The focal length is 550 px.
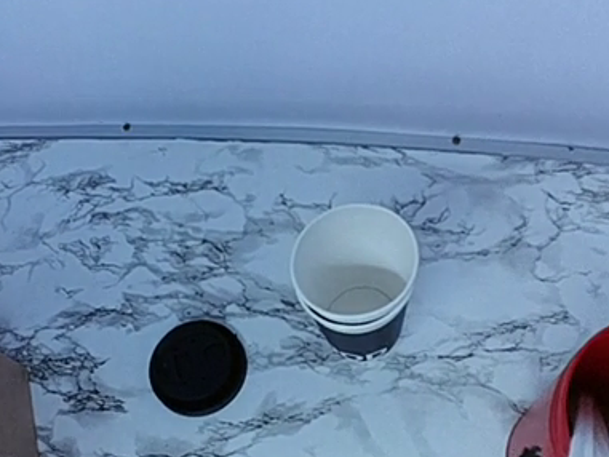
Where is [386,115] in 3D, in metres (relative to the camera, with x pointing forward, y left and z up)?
(0.596, -0.090, 0.123)

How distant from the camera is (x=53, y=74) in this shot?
0.633 metres

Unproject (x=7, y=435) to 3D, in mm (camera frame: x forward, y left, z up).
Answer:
(401, 251, -179)

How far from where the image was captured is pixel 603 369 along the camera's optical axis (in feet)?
1.092

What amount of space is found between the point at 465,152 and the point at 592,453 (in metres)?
0.379

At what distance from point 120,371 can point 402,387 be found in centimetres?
25.6

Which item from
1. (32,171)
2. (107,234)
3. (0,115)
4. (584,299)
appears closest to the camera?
(584,299)

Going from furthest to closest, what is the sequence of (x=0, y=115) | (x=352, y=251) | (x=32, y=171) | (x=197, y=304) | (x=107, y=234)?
(x=0, y=115)
(x=32, y=171)
(x=107, y=234)
(x=197, y=304)
(x=352, y=251)

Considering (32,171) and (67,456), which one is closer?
(67,456)

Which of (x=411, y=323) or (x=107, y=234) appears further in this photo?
(x=107, y=234)

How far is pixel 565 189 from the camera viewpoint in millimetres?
522

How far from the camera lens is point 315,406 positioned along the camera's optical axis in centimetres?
44.4

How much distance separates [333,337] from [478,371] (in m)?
0.138

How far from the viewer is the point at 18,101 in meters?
0.692

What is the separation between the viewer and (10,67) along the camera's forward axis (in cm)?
63.7

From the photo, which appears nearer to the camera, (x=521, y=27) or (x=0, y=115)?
(x=521, y=27)

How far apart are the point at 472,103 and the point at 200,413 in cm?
40.5

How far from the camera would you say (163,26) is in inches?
21.33

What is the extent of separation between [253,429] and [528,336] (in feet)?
0.811

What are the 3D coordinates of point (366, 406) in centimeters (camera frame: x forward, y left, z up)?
(43.7, -5.2, -14.6)

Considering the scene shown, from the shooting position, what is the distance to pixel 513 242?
0.500 m

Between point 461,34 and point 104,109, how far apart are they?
1.484 feet

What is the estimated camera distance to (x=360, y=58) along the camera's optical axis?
53.6cm
